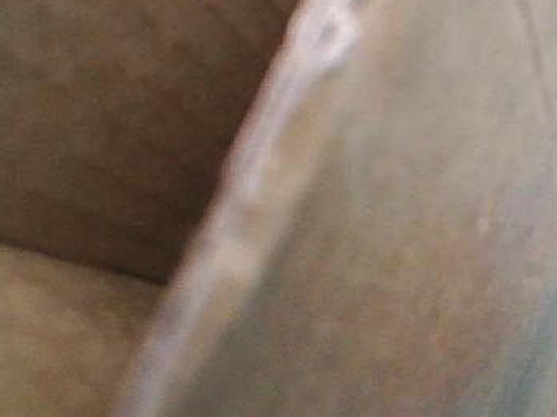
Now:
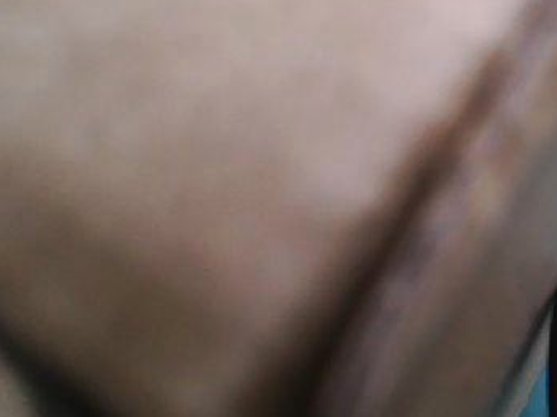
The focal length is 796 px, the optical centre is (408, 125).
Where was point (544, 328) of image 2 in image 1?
on the gripper
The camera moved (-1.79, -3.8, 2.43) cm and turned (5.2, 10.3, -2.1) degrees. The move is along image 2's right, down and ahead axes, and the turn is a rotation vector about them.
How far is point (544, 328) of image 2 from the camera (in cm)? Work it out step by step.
Same point in image 1: it moves with the camera, so can't triangulate
Depth by eye ≈ 13.4 cm
